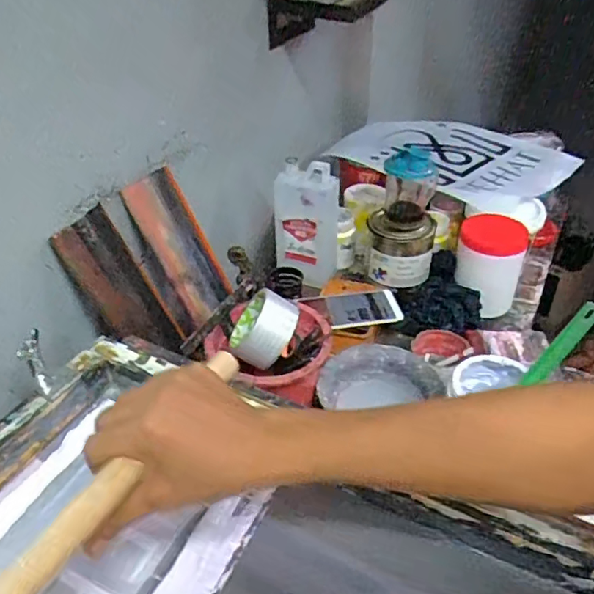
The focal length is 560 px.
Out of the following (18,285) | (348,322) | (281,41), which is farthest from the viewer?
(281,41)

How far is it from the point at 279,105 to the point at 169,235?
596 mm

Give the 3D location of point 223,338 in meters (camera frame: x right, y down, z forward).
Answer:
(-0.094, 0.053, 0.716)

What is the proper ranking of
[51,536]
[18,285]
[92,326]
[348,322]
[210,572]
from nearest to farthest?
[51,536] < [210,572] < [18,285] < [92,326] < [348,322]

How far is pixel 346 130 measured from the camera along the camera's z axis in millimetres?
1348

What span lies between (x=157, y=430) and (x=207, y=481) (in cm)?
4.5

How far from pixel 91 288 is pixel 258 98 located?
746 millimetres

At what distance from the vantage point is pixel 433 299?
879mm

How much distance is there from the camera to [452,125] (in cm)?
115.2

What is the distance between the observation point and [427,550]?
1.468 ft

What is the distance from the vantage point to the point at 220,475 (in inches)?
13.88

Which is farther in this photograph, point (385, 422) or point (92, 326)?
point (92, 326)

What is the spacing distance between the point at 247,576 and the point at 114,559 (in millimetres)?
104

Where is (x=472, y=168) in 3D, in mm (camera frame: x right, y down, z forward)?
(321, -235, 1025)

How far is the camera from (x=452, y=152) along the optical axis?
42.47 inches

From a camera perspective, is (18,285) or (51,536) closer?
(51,536)

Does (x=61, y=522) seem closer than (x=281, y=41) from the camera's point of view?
Yes

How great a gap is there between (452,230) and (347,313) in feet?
1.004

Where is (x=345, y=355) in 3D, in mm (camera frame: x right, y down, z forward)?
(65, 79, 757)

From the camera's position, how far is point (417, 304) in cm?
87.6

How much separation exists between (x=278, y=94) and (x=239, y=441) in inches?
39.33

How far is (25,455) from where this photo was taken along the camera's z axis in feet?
1.634

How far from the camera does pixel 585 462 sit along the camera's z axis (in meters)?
0.328
